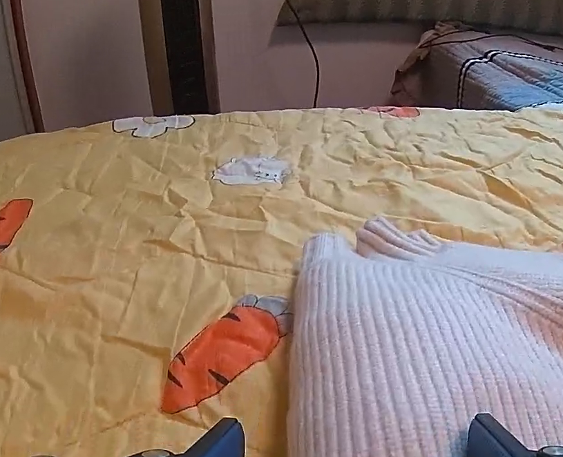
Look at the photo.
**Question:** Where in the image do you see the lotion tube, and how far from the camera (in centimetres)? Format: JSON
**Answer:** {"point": null, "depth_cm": null}

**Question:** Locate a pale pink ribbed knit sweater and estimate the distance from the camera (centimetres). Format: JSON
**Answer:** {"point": [467, 342], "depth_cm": 18}

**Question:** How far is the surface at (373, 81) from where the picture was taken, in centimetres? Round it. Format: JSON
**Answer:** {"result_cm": 135}

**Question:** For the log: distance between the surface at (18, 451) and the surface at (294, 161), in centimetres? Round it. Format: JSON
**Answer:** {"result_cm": 35}

